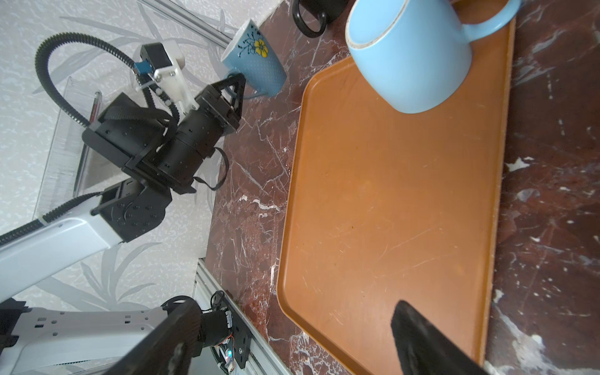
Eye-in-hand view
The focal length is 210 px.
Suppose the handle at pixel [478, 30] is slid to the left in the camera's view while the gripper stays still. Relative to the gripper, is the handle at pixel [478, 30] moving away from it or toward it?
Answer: toward it
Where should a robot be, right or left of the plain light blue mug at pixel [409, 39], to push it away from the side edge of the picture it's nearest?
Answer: right
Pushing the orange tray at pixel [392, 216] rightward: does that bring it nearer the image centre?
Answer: no
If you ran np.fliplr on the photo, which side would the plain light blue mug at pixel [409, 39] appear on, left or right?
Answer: left
